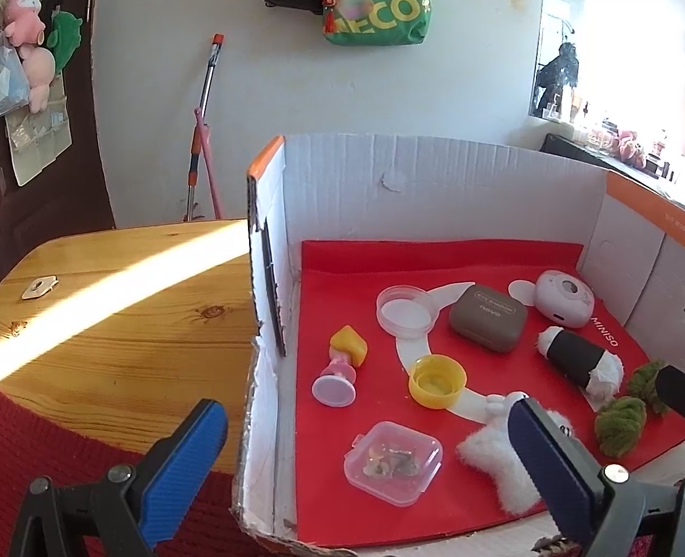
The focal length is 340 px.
Q: Tell me the distance from the camera to the point at x=281, y=326. Use cm. Roughly is fine.
A: Maybe 19 cm.
Q: From the camera, how far is the point at x=396, y=455 in cm? Roughly is fine.
A: 12 cm, roughly.
Q: Estimate the camera's range to the point at x=165, y=333. Use cm. Roughly is fine.
A: Its depth is about 22 cm.
Q: Camera distance of the point at x=163, y=315 in cm? Roughly is fine.
A: 23 cm, roughly.
Q: Which one is less deep in the scene, the point at x=599, y=456 or the point at x=553, y=501?
A: The point at x=553, y=501 is in front.
Q: What's the depth to the point at x=506, y=201 in cm? Roughly is fine.
A: That's 24 cm.
